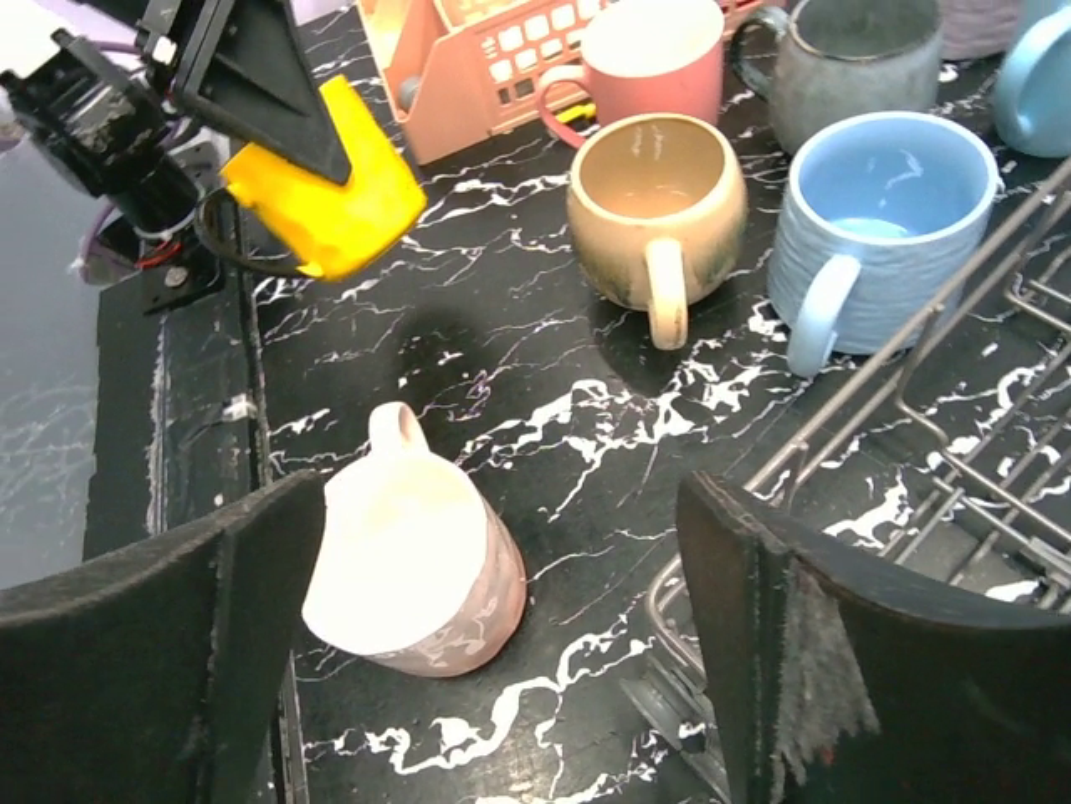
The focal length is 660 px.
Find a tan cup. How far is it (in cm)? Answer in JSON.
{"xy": [656, 183], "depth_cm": 39.3}
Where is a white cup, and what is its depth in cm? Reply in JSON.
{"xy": [419, 585], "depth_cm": 28.6}
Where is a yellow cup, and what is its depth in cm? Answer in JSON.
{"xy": [337, 226], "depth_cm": 35.5}
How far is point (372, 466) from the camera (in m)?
0.296
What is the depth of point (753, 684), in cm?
10.3
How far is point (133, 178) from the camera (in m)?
0.498
